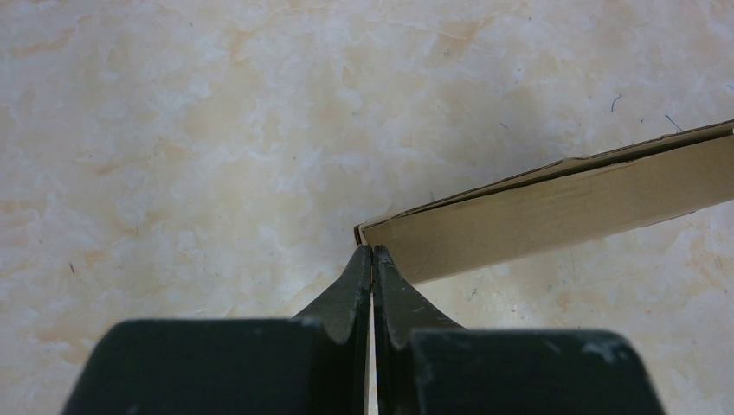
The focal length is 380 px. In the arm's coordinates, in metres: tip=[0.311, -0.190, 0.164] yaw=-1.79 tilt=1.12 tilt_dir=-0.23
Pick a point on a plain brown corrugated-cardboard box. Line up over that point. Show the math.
Plain brown corrugated-cardboard box: pixel (595, 196)
Where the gripper would land: (369, 278)
Offset right in the picture ≈ 0.106 m
Offset up in the picture ≈ 0.031 m
Picture right, in the arm's axes = (cos(yaw), sin(yaw)) = (cos(-1.79), sin(-1.79)) = (-0.217, -0.976)
Picture up, in the arm's axes = (-sin(yaw), cos(yaw)) = (0.976, -0.217)
Move = offset right × picture right + offset up × picture up = 0.106 × (-0.217, -0.976) + 0.031 × (0.976, -0.217) = (0.007, -0.110) m
Target = tip + move = (0.311, -0.190) + (0.007, -0.110) = (0.318, -0.300) m
Length of the move = √(0.007² + (-0.110)²) = 0.110 m
Lined up before moving (within 0.02 m)? 0.110 ≥ 0.02, so no
